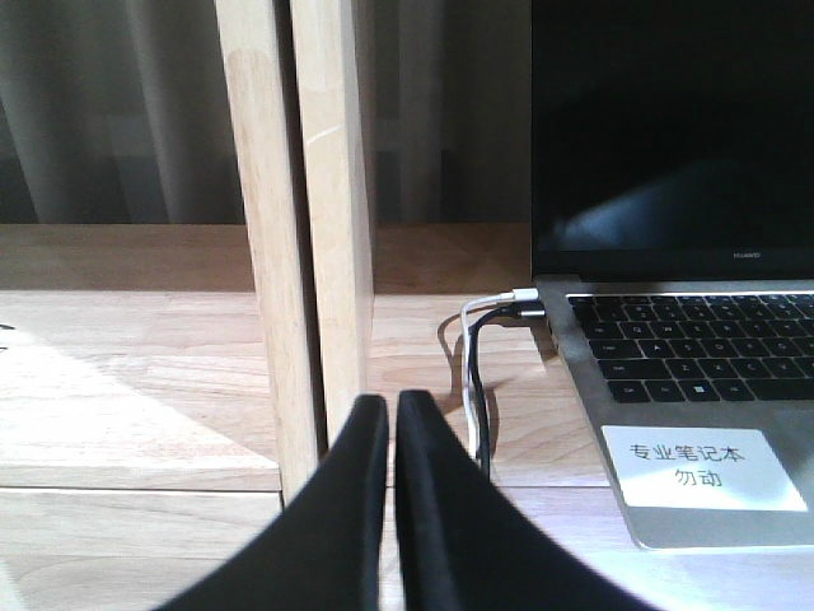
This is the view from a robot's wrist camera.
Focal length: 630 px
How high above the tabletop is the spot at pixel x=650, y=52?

It's 6.4 inches up.

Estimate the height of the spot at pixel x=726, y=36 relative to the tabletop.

Its height is 6.8 inches.

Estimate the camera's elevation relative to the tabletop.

The camera is at 9.1 inches.

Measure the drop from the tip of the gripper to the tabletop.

The tips are 5.8 inches up.

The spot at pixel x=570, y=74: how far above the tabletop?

Its height is 5.8 inches.

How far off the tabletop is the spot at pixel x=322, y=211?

It's 5.3 inches up.

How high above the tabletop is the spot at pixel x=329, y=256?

It's 4.5 inches up.

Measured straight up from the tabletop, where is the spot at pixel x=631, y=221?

Its height is 2.0 inches.

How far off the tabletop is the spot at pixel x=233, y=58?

Its height is 7.7 inches.

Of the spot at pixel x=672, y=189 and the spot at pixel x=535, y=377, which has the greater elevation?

The spot at pixel x=672, y=189 is higher.

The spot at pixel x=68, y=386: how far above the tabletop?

It's 0.0 inches up.

